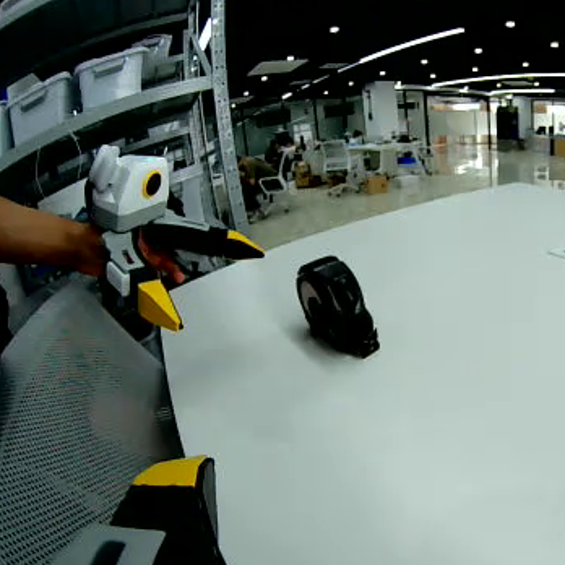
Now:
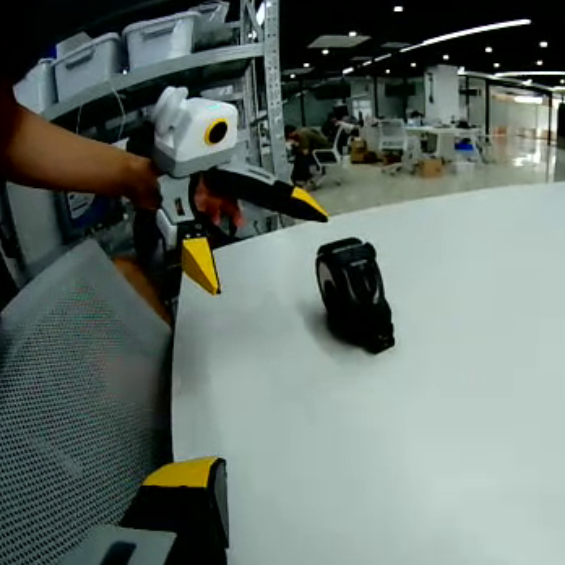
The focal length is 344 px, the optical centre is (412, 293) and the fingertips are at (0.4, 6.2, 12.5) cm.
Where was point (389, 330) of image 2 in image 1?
[373, 335]
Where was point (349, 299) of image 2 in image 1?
[335, 311]
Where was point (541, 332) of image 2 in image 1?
[510, 321]
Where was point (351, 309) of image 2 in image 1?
[336, 320]
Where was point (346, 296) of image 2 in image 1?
[332, 309]
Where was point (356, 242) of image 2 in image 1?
[333, 260]
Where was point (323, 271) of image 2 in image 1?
[306, 289]
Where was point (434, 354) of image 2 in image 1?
[415, 357]
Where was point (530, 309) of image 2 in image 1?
[497, 303]
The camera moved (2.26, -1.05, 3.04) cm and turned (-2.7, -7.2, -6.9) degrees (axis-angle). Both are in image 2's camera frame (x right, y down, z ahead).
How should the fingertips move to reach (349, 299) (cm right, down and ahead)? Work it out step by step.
Match in image 1: (335, 311)
Lens distortion: small
Without the rotation = (335, 311) rotated by (2.7, 7.2, 6.9) degrees = (379, 288)
Shift in x = 379 - 349 = 30 px
Pixels from centre = 379 - 412 = -33 px
Depth = (focal length * move right - pixels from centre * move ahead) / shift = (344 * 2.26 - (-33) * 3.04) / 30 = (777.44 - (-100.32)) / 30 = 877.76 / 30 = 29.3 cm
Right of the camera = (x - centre x) * depth / focal length = (349 - 412) * 29.3 / 344 = -5.4 cm
Down from the camera = (y - centre y) * depth / focal length = (299 - 293) * 29.3 / 344 = 0.5 cm
From the fingertips = (right, down, depth) - fingertips = (-5.4, 0.5, 29.3) - (0.4, 6.2, 12.5) = (-5.8, -5.7, 16.8) cm
Would the fingertips close on that exact spot? no
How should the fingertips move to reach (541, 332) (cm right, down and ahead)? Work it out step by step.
Match in image 1: (510, 321)
Lens distortion: too large to triangulate
Depth: about 31.9 cm
Right of the camera: about 12.6 cm
Down from the camera: about 3.7 cm
From the fingertips = (right, down, depth) - fingertips = (12.6, 3.7, 31.9) - (0.4, 6.2, 12.5) = (12.2, -2.5, 19.4) cm
Would the fingertips close on that exact spot? no
